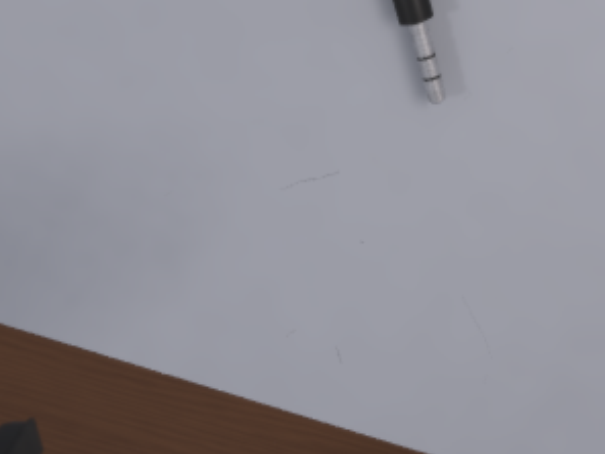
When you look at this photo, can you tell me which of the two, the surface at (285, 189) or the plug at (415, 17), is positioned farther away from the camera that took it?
the surface at (285, 189)
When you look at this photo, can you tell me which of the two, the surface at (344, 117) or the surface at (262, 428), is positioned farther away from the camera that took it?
the surface at (262, 428)
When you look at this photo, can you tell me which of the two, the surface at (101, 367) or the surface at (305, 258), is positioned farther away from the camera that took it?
the surface at (101, 367)
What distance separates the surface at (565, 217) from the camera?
~11.9 inches
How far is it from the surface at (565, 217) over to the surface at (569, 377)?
~3.1 inches
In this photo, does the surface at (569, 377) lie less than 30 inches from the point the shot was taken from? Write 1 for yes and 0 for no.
1
